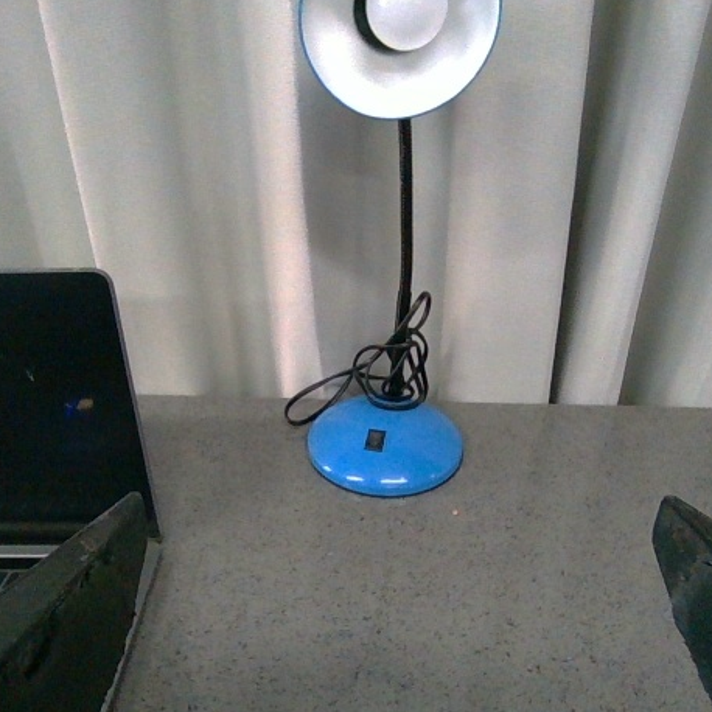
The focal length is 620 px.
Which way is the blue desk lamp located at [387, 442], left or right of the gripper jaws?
right
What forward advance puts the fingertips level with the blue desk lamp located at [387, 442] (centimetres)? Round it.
35
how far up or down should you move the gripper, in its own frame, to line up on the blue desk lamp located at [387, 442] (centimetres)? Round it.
24 down
